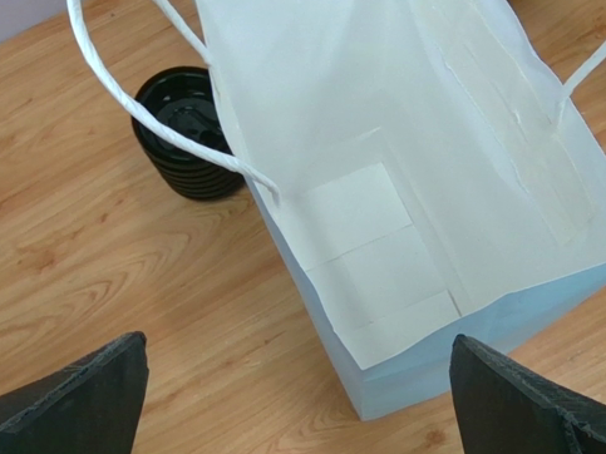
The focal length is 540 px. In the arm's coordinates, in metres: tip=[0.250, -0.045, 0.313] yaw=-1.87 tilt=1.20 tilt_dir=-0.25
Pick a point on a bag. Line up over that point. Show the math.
Bag: at (394, 65)
Going straight down, the gripper lands at: (351, 424)
Error right in the image ≈ 0.041 m
Error up in the image ≈ 0.221 m
Image right, in the arm's axes = (cos(yaw), sin(yaw)) = (cos(-1.87), sin(-1.87)) = (-0.295, -0.956)
Image up, in the arm's axes = (-sin(yaw), cos(yaw)) = (0.956, -0.295)
Move = error right * image right + error up * image up = 0.041 * (-0.295, -0.956) + 0.221 * (0.956, -0.295) = (0.199, -0.104) m
New position = tip + move = (0.250, -0.045) + (0.199, -0.104) = (0.449, -0.149) m
Distance to move = sqrt(0.199^2 + (-0.104)^2) = 0.225 m
Lined up already (within 0.02 m)? 0.225 >= 0.02, so no
